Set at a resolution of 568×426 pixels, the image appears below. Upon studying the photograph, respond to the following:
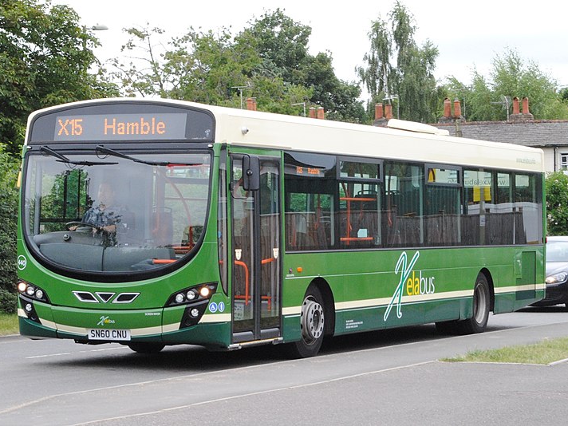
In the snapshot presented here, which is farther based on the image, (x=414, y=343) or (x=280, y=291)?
(x=414, y=343)

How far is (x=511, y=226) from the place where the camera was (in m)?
21.4

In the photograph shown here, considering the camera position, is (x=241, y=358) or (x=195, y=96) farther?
(x=195, y=96)

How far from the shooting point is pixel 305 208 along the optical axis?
15343 mm

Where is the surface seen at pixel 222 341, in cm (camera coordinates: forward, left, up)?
(1352, 71, -149)

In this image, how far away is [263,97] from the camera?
195 ft

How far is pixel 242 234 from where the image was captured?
14.0m

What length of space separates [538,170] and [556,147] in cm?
5303

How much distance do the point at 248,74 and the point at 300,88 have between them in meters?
11.1

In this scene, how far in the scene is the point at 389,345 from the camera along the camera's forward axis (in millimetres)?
18451

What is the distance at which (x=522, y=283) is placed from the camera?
21963mm

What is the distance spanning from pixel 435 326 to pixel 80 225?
10.5 meters

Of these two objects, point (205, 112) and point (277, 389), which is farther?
point (205, 112)

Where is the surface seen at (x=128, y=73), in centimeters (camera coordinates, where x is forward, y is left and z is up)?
(5685, 759, 681)

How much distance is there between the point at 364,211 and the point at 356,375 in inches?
186

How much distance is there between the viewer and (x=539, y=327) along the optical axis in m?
21.8

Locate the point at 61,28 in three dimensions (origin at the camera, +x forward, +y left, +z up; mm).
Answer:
(38291, 7346, 6084)

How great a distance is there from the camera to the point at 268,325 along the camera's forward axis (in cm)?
1444

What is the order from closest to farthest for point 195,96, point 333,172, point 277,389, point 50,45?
point 277,389
point 333,172
point 50,45
point 195,96

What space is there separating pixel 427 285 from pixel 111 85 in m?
27.1

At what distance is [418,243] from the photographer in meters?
18.2

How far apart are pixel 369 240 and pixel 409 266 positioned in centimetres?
132

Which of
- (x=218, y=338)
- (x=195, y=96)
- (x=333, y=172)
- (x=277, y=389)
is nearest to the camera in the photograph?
(x=277, y=389)
